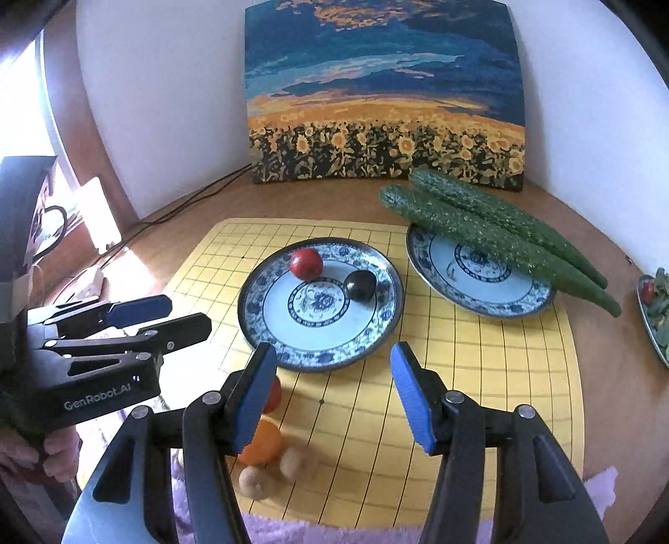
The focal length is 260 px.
What distance is pixel (x=164, y=306) from the camera at? Answer in centimeters. Digits only. 16.2
Which of pixel (x=533, y=335) and pixel (x=519, y=288) is the camera farther from? pixel (x=519, y=288)
Let me know the depth of pixel (x=136, y=356). Answer in centimeters. Digits only. 8.1
Tell me how far into the scene pixel (x=279, y=369) sits, measured from the camera. Answer in centimeters. Digits only. 19.4
How far off is pixel (x=371, y=297) from whoever took this picture? Answer in centimeters. Digits only. 21.7
What's the distance from my viewpoint to pixel (x=542, y=239)? Answer in centimeters. Digits only. 19.5
Estimate how far pixel (x=519, y=288) lies from pixel (x=542, y=239) in the physical scene. Answer in centimeters. Digits only. 5.8
